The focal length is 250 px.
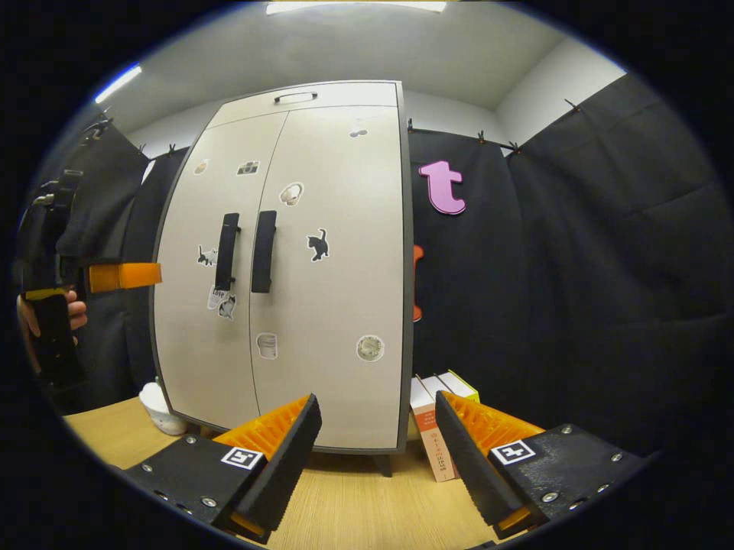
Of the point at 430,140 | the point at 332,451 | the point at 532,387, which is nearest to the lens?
the point at 332,451

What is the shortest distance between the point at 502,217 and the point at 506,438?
3.242 feet

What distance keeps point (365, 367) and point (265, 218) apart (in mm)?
317

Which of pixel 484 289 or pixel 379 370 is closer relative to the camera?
pixel 379 370

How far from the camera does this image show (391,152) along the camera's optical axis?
417 millimetres

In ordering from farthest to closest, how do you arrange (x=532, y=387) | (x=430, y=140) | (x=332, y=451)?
(x=430, y=140), (x=532, y=387), (x=332, y=451)

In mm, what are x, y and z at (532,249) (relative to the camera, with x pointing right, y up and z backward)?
(666, 122, -822)

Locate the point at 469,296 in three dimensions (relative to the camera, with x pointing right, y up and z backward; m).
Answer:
(0.368, -0.084, -0.820)

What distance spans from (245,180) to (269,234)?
6.87 inches

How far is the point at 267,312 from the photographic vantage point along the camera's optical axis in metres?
0.380

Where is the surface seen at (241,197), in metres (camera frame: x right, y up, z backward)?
(-0.242, 0.171, -0.409)

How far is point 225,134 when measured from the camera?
45.0 centimetres

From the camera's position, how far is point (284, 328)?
376mm

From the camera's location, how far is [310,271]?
0.386m

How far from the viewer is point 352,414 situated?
0.357 m

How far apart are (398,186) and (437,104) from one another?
1.906 metres

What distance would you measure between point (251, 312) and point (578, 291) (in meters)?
0.940

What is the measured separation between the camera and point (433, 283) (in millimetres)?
844

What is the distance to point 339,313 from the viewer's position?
0.378 meters

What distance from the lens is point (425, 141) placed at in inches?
38.44

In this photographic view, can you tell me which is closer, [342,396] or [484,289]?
[342,396]

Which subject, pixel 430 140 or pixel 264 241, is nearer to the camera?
pixel 264 241

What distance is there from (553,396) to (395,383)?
73.1 cm
